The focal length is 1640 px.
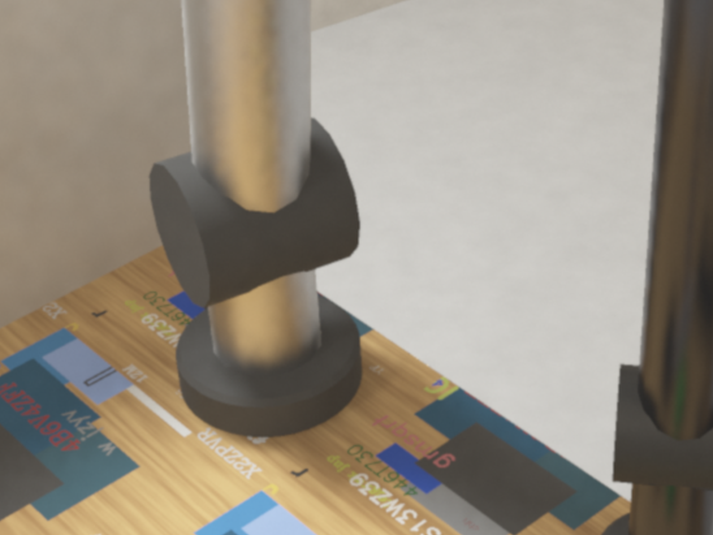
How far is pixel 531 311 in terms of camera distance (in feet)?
8.895

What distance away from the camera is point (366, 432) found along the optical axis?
111.5cm

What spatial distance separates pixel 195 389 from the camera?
1.113m

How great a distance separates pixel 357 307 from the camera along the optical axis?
2.743m

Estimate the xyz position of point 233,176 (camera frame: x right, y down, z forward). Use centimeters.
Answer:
(-7.6, -5.6, 101.0)

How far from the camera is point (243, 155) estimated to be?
39.19 inches

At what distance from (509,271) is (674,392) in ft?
6.416

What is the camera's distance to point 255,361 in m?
1.107

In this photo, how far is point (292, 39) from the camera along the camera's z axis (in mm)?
950

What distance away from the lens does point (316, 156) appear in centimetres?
104.9

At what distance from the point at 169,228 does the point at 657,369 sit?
1.206 feet

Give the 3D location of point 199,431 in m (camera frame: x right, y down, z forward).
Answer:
(-0.108, 0.113, 1.124)

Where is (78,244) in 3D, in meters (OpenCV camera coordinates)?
(-0.212, -0.018, 1.245)

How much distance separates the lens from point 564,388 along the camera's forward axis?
2553 millimetres

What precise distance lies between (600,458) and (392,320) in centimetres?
45.9

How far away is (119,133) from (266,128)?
0.271 m
